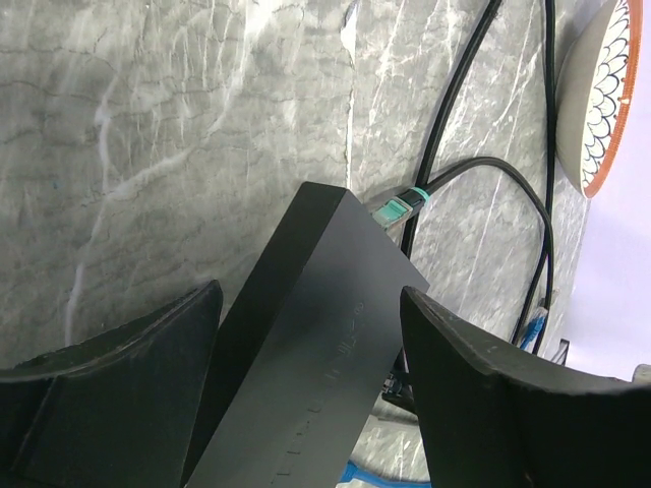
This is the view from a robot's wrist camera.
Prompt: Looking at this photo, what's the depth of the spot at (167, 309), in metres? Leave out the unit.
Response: 0.113

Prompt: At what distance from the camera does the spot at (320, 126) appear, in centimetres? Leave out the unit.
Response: 17.5

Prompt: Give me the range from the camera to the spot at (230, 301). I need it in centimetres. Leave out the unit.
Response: 16.1

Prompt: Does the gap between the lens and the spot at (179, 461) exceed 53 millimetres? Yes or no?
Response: yes

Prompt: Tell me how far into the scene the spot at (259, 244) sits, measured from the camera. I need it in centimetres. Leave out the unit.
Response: 16.5

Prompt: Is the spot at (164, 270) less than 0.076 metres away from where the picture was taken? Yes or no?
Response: no

